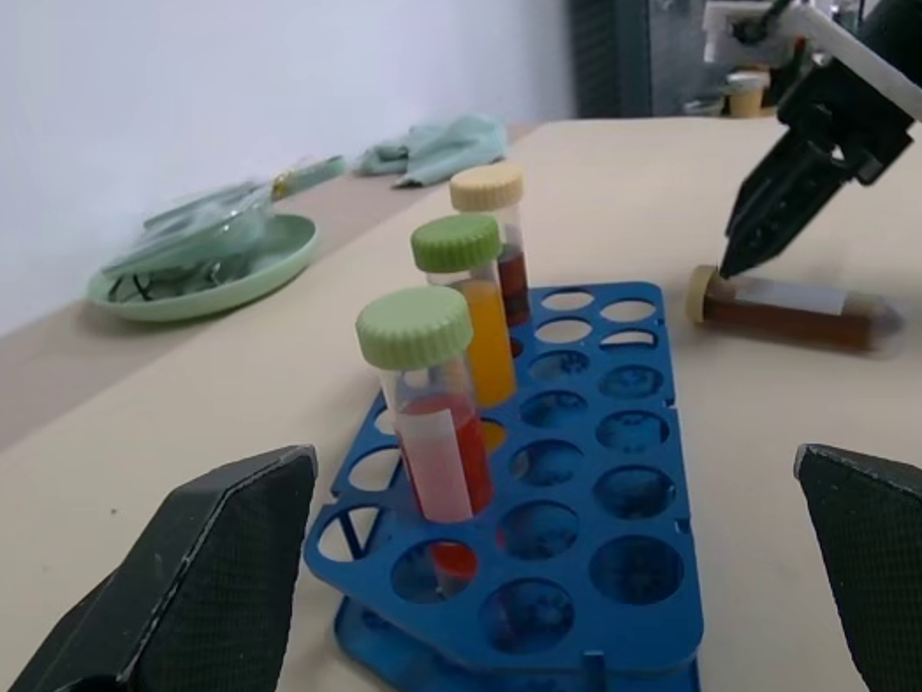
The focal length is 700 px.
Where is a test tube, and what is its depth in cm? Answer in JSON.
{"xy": [827, 317], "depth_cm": 36.0}
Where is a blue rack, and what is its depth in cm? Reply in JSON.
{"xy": [560, 657], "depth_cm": 18.4}
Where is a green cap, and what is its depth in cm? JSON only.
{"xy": [412, 328], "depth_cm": 19.7}
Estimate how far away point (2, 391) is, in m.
0.49
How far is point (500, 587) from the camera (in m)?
0.21
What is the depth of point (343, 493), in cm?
25.7
